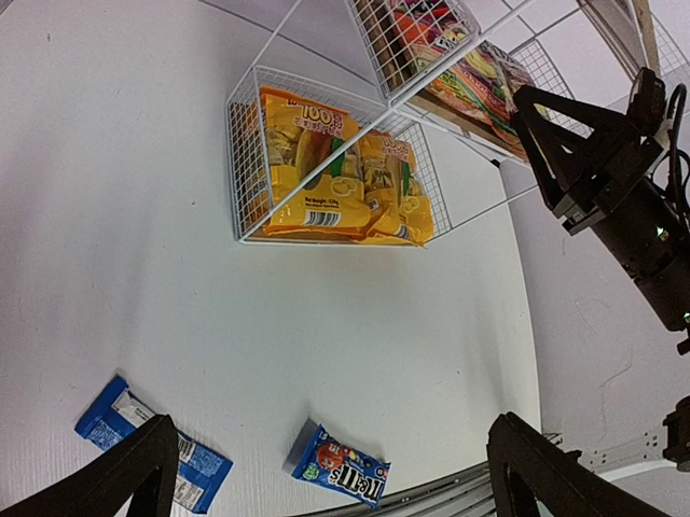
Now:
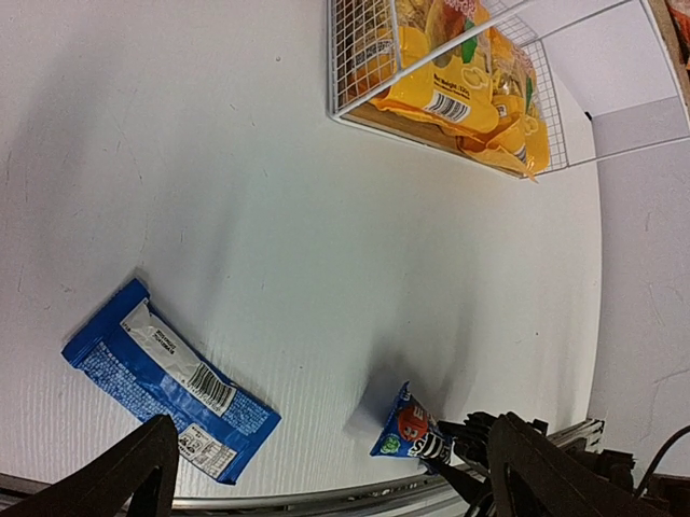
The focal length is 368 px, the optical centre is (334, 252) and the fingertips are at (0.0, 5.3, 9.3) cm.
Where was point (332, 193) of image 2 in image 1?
[246, 298]
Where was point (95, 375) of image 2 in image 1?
[99, 442]
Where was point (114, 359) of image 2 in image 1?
[111, 429]
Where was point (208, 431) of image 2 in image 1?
[180, 474]
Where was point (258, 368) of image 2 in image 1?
[210, 428]
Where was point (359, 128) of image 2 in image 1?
[261, 244]
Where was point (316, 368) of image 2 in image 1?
[253, 425]
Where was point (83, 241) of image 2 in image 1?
[79, 354]
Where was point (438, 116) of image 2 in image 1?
[315, 227]
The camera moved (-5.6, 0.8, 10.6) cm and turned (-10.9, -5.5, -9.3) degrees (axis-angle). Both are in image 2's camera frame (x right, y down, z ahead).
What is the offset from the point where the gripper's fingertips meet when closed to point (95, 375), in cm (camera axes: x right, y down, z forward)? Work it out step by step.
In image 1: (99, 442)
Lens distortion: too large to triangulate
Depth ≈ 17.1 cm
Right of the camera ≈ -13.6 cm
Down from the camera ≈ 7.0 cm
Offset = (right, down, depth) - fingertips = (-13.6, 7.0, 17.1) - (0.0, 5.3, 9.3) = (-13.6, 1.7, 7.8) cm
Would the fingertips close on that exact spot? no
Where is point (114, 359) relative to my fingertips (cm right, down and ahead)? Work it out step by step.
In image 1: (111, 429)
Lens distortion: too large to triangulate
Depth ≈ 17.5 cm
Right of the camera ≈ -12.3 cm
Down from the camera ≈ 6.0 cm
Offset = (right, down, depth) - fingertips = (-12.3, 6.0, 17.5) - (0.0, 5.3, 9.3) = (-12.3, 0.7, 8.2) cm
Would the fingertips close on that exact spot? no
